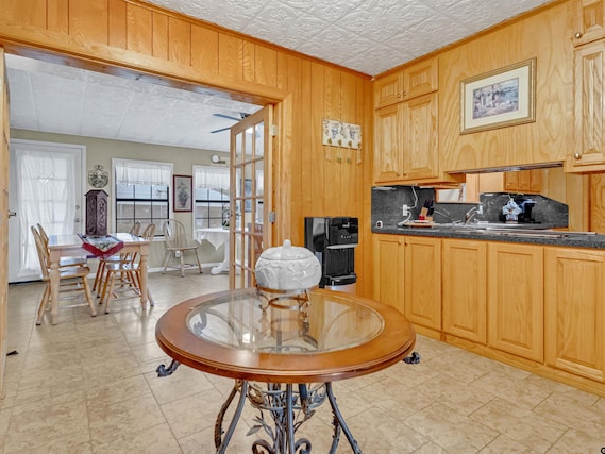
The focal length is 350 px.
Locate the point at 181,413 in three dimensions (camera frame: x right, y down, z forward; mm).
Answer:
(-617, 946, 1769)

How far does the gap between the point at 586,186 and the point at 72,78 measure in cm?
463

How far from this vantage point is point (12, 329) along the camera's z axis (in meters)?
3.05

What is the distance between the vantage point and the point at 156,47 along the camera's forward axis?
216 cm

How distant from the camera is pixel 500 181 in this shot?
355 cm

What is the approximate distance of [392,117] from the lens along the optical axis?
124 inches

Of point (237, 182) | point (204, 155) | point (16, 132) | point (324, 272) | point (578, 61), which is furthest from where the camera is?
point (204, 155)

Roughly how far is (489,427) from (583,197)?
8.16 ft

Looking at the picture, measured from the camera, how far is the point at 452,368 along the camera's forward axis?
229 cm

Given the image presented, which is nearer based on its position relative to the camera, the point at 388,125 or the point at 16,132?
the point at 388,125

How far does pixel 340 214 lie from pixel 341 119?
2.72 feet

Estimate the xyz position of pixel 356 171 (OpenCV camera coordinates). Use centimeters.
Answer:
(49, -50, 321)

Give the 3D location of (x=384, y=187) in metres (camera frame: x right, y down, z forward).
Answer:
(0.77, -0.37, 3.34)

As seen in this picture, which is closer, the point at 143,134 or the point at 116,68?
the point at 116,68

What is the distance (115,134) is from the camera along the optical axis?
538 centimetres

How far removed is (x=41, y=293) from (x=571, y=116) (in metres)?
5.70

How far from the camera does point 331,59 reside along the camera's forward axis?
288cm

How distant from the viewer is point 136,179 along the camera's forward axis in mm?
5897

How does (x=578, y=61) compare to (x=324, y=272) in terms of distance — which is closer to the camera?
(x=578, y=61)

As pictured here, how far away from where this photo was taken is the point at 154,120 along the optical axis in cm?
464

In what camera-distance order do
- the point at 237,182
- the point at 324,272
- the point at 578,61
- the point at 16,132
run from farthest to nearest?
1. the point at 16,132
2. the point at 237,182
3. the point at 324,272
4. the point at 578,61

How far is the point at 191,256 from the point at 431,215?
15.0 feet

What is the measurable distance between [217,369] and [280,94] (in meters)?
2.33
